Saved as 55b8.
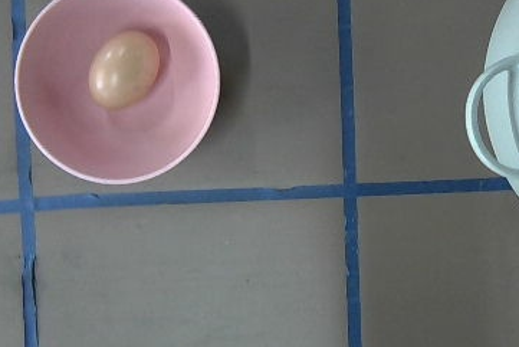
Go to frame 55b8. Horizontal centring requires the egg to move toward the right.
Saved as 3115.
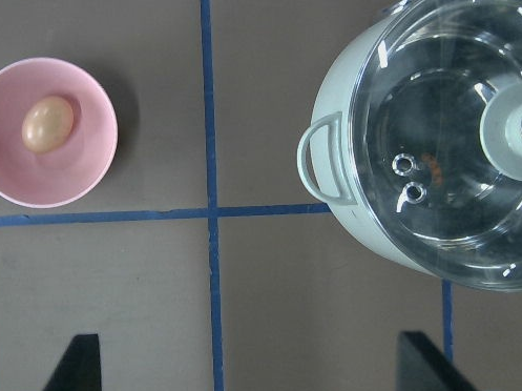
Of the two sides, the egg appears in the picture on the left.
